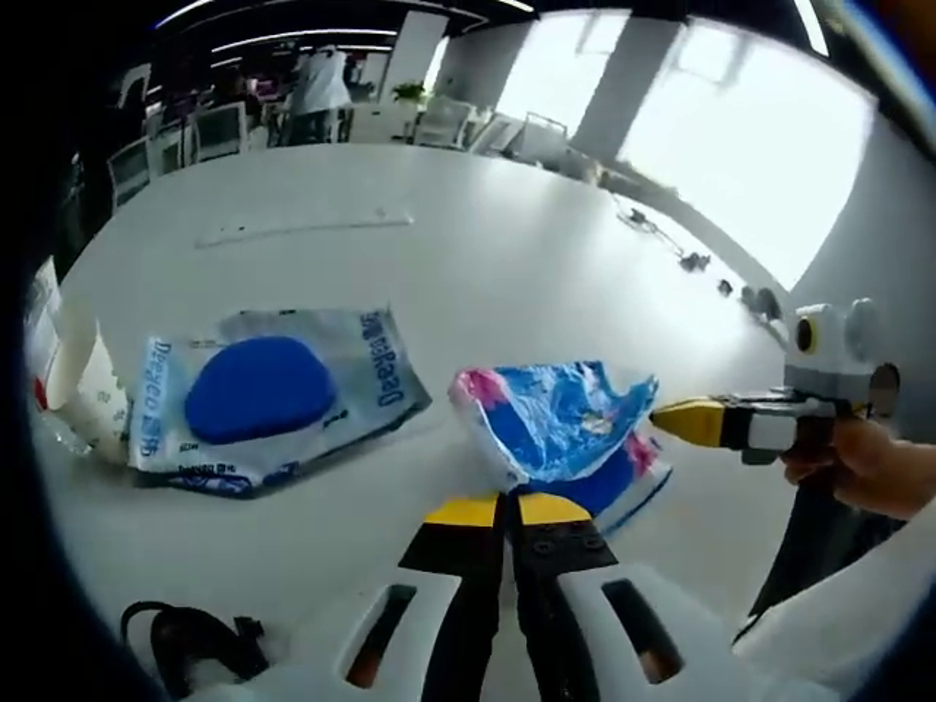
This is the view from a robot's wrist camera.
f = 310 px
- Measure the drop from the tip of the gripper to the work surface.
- I'd estimate 0.055 m.
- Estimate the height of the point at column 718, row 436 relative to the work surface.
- It's 0.080 m up.
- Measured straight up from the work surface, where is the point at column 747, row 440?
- Its height is 0.092 m.
